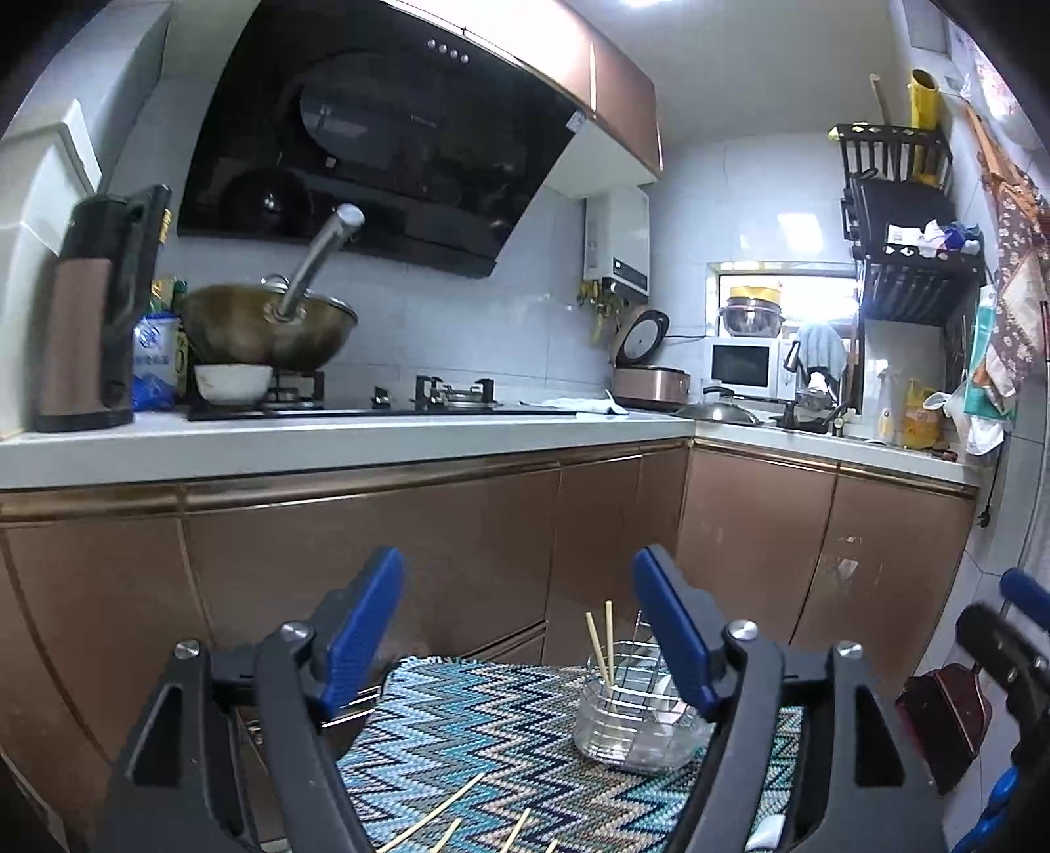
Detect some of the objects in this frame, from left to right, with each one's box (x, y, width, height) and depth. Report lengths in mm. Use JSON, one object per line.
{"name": "gas stove", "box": [187, 371, 384, 50], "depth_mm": 608}
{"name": "white bowl", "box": [195, 364, 78, 42], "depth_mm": 395}
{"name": "wire utensil holder", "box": [573, 613, 140, 161], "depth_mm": 314}
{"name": "white water heater", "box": [583, 186, 67, 115], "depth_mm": 1444}
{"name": "rice cooker", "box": [610, 306, 81, 105], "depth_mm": 1525}
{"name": "metal pot lid", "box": [613, 307, 56, 60], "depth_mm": 1592}
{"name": "metal pot lid", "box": [675, 400, 86, 27], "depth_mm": 1117}
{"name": "white microwave", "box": [703, 337, 94, 65], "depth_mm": 1405}

